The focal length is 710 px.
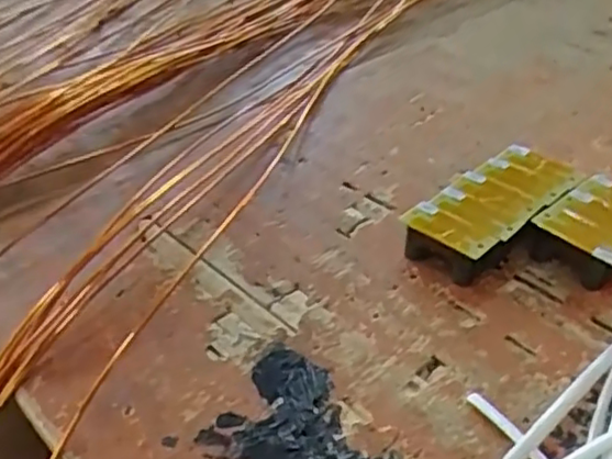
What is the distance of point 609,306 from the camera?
0.53m

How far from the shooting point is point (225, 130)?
70.6cm

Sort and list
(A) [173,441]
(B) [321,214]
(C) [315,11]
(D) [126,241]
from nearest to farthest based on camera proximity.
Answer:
(A) [173,441], (D) [126,241], (B) [321,214], (C) [315,11]

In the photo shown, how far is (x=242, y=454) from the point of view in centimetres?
42.6

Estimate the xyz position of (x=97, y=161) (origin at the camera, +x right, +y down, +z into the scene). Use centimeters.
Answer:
(-18.8, -6.1, 63.4)

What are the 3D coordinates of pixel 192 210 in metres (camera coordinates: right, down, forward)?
(-0.096, -0.016, 0.599)

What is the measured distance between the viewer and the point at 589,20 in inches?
39.37

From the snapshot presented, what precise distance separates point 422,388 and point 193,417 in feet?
0.49

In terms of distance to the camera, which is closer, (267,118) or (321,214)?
(321,214)

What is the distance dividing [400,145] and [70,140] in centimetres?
32.9

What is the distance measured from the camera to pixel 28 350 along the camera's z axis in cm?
48.4

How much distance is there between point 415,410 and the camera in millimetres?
449

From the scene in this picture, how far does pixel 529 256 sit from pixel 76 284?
1.151ft

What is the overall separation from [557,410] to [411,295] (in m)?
0.14

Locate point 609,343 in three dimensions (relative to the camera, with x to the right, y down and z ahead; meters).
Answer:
(0.211, 0.079, 0.496)

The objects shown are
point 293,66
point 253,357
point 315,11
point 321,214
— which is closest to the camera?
point 253,357

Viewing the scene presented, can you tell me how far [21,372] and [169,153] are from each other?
29.0cm

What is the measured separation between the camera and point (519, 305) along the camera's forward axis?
531mm

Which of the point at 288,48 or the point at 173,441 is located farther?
the point at 288,48

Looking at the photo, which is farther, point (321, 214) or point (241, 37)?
point (241, 37)

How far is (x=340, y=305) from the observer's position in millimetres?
527

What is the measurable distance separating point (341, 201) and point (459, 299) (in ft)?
0.49

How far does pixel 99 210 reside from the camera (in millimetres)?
622
